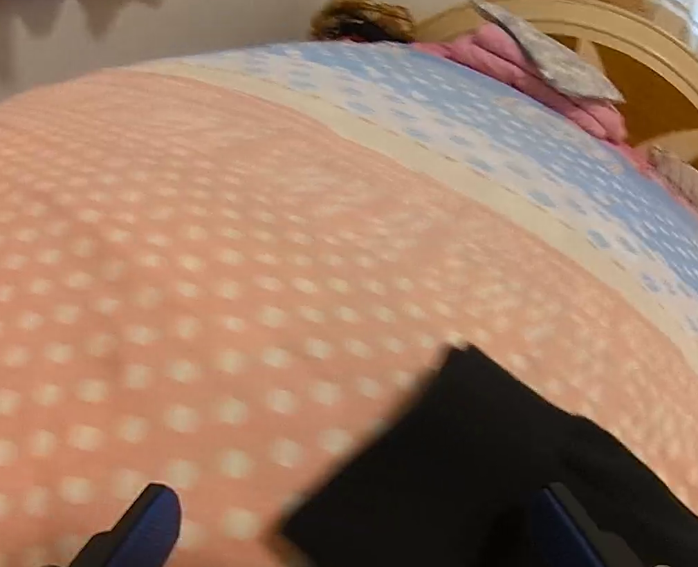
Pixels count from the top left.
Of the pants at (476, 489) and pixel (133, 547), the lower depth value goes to pixel (133, 547).
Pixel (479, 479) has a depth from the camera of five inches.
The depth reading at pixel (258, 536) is four inches.
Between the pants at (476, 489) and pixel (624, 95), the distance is sixty-nine inches.
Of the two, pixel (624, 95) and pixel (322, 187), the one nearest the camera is pixel (322, 187).
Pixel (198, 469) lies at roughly five inches from the camera.
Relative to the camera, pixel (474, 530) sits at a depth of five inches.
